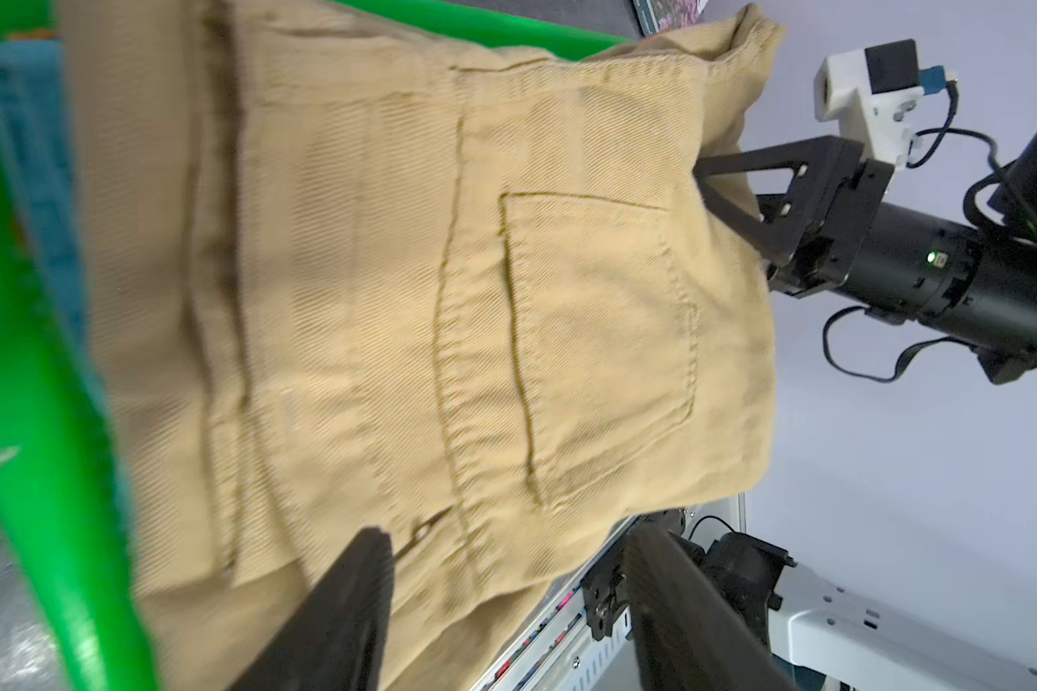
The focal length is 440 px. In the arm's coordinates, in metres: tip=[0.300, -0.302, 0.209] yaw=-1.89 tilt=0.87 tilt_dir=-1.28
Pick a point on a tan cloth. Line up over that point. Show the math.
Tan cloth: pixel (482, 318)
Spot straight below the gripper: (353, 461)
Gap right in the picture ≈ 0.050 m
Gap up in the picture ≈ 0.042 m
Picture right, in the arm's axes = (cos(yaw), sin(yaw)) = (cos(-1.89), sin(-1.89)) = (-0.314, -0.949)
Picture up, in the arm's axes = (-sin(yaw), cos(yaw)) = (0.949, -0.314)
Move = gap right * picture right + gap up * picture up = 0.050 * (-0.314, -0.949) + 0.042 * (0.949, -0.314) = (0.024, -0.061) m
Goal = tip + move = (0.300, -0.302) + (0.024, -0.061) = (0.324, -0.363) m
Length of the move = sqrt(0.024^2 + (-0.061)^2) = 0.066 m
Lined up before the move (within 0.02 m)? 0.066 >= 0.02, so no
